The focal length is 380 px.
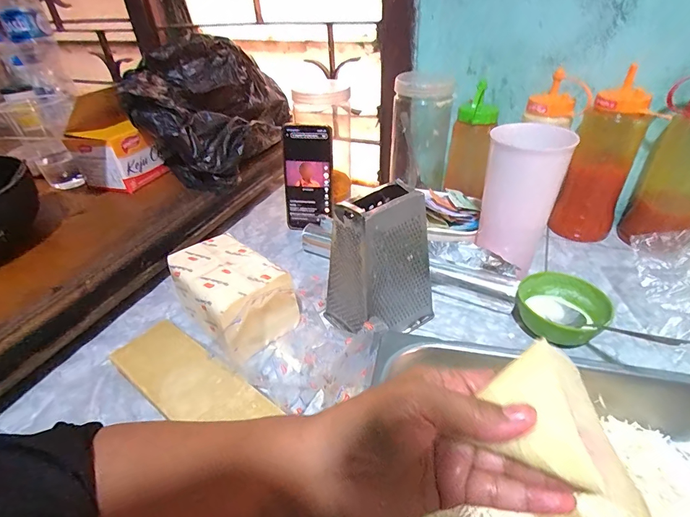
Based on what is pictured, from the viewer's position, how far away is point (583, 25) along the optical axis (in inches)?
19.82

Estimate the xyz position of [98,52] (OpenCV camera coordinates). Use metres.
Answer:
(-0.624, -0.522, 0.965)

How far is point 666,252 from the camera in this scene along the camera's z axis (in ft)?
1.387

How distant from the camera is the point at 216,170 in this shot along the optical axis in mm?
573

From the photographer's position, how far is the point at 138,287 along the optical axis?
500 mm

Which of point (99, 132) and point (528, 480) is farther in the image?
point (99, 132)

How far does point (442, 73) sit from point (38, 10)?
0.961 meters

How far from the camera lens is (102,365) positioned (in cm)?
41.8

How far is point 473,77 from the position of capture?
1.938ft

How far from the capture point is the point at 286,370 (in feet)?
1.353

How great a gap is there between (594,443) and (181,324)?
439mm

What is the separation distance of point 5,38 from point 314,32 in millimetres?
741

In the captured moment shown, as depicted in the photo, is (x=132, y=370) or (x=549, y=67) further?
(x=549, y=67)

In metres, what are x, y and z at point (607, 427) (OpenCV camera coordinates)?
(0.231, 0.148, 0.335)

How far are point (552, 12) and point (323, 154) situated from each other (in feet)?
1.180

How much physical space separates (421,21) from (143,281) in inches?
21.63

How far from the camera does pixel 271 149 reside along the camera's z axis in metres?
0.690

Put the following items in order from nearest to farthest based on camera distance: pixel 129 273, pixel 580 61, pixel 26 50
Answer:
pixel 129 273
pixel 580 61
pixel 26 50

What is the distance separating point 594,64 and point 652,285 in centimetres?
31.5

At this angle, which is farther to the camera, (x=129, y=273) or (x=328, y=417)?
(x=129, y=273)

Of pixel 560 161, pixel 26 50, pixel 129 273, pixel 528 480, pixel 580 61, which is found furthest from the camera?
pixel 26 50

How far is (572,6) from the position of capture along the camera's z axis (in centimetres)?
49.5

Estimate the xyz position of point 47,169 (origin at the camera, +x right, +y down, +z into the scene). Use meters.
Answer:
(-0.489, -0.146, 0.625)
